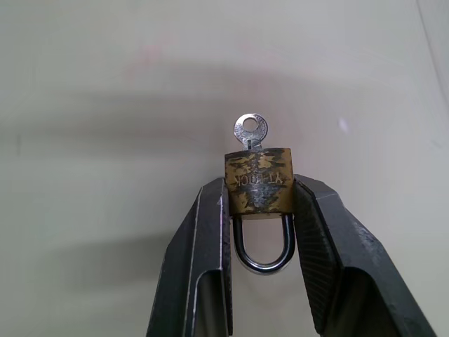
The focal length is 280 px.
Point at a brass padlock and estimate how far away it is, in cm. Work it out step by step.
Pixel: (259, 178)
Opposite edges: (258, 114), (260, 273)
Span in pixels = √((260 - 258)² + (273 - 114)²) = 159 px
True span ≈ 5.5 cm
Depth = focal length · true span / span in pixels = 280 · 5.5 / 159 = 9.7 cm
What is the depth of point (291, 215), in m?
0.091
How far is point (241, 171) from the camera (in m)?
0.093
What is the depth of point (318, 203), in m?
0.073
